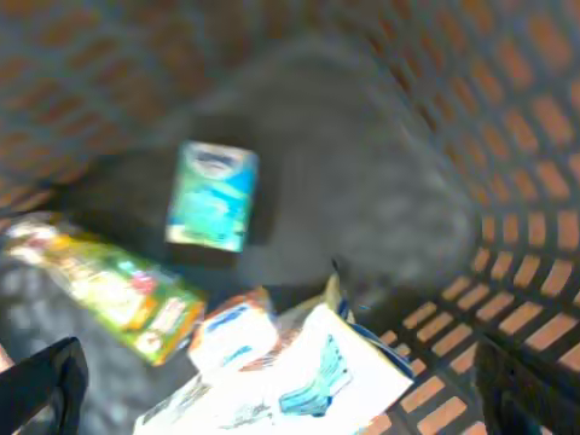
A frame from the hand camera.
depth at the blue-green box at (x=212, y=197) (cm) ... 31
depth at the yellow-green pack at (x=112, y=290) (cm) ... 29
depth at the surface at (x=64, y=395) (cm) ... 9
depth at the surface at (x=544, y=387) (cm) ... 7
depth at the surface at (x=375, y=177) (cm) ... 33
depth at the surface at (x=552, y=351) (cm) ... 20
